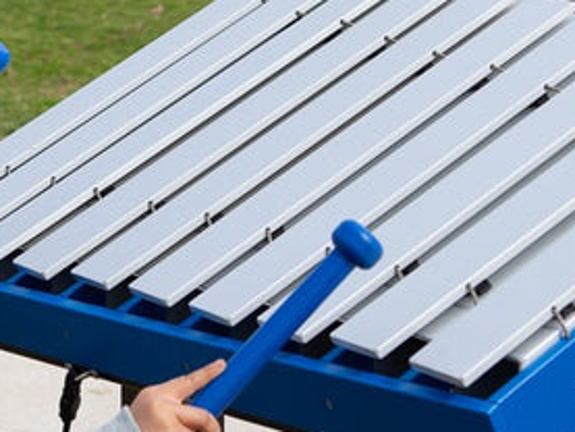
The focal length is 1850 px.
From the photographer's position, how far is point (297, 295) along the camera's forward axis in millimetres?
1766

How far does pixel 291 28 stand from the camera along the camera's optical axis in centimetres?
281

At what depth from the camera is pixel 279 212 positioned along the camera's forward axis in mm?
2292

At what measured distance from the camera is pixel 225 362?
1957 mm

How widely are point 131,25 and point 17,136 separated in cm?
846

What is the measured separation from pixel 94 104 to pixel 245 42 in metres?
0.25

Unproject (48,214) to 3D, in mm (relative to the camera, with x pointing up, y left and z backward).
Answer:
(1, 322, -2487)

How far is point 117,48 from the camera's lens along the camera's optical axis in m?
10.4

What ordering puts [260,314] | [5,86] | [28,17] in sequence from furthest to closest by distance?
[28,17] → [5,86] → [260,314]

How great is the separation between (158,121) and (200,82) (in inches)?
4.8

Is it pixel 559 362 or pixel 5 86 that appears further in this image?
pixel 5 86

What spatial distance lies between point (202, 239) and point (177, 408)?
1.78 ft

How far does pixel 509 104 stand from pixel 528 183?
193 mm

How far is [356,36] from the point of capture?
106 inches

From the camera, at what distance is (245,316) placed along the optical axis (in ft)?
7.02

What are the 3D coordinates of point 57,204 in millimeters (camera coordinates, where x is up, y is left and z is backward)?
(16, 314, -2512)

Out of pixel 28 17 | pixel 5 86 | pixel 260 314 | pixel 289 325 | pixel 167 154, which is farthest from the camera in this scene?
pixel 28 17

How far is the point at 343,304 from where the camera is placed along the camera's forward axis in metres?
2.06

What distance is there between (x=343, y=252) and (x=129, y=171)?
2.91 ft

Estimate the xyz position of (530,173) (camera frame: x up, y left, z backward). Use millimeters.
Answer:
(51, -292, -2242)

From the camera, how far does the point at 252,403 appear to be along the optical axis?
2161 mm

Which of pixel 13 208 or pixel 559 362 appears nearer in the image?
pixel 559 362

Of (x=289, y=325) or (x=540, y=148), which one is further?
(x=540, y=148)
